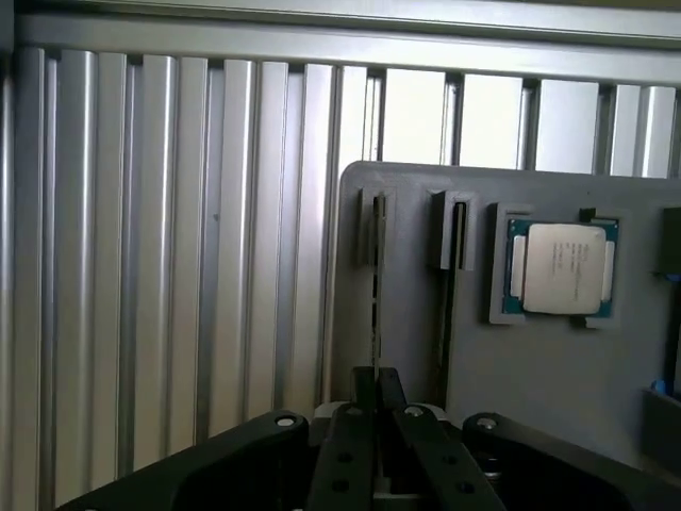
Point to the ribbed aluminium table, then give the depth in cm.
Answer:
[161, 266], 21.1 cm

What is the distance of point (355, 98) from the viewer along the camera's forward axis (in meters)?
0.21

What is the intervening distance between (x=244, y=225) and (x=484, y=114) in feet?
0.44

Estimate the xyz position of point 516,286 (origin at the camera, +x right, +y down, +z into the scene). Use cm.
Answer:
(8.3, 1.2, 19.6)

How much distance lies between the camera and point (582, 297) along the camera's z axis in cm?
19.5

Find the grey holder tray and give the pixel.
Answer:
(532, 372)

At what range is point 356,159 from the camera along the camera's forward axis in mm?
211

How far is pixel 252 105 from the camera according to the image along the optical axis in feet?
0.69

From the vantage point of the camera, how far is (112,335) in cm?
21.1

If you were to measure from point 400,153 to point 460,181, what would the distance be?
1.29 inches

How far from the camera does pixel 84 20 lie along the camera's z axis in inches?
8.04

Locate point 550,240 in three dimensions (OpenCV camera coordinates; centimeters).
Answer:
(9.8, -0.9, 19.3)

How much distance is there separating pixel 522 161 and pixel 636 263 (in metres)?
0.08

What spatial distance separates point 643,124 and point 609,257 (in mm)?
78

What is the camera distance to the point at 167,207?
21.1 centimetres

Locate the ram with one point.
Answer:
[375,282]

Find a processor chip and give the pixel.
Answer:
(561,266)

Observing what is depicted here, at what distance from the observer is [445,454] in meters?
0.09
